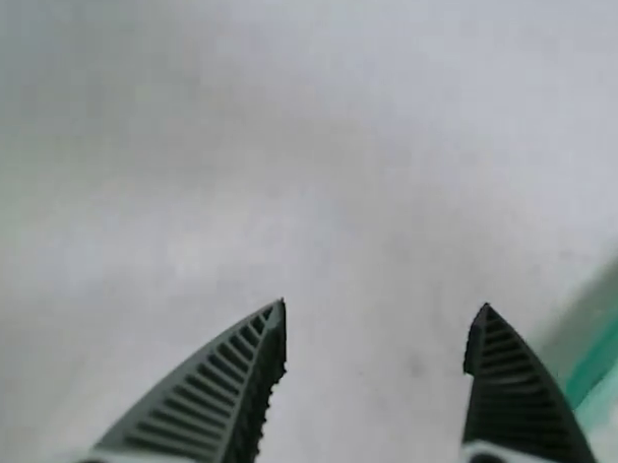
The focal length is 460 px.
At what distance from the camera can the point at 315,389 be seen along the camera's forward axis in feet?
0.573

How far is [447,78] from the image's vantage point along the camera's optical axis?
0.160 m

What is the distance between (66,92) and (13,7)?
0.030 metres

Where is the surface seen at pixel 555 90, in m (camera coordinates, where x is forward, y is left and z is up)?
(0.167, -0.089, 0.051)

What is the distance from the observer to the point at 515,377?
0.096m

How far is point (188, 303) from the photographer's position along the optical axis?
0.547 feet

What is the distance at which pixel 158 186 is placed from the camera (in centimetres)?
15.9

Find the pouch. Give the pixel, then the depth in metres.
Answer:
[609,343], 0.187 metres

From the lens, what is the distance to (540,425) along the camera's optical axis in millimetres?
84

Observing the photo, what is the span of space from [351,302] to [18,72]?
5.31 inches

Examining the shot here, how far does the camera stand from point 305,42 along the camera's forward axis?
0.155 metres

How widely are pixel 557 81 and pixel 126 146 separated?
0.503ft

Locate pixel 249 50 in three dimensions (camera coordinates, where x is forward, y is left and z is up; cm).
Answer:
(15.4, 2.0, 6.1)

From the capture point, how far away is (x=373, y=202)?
0.541 feet

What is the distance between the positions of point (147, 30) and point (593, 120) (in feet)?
0.526
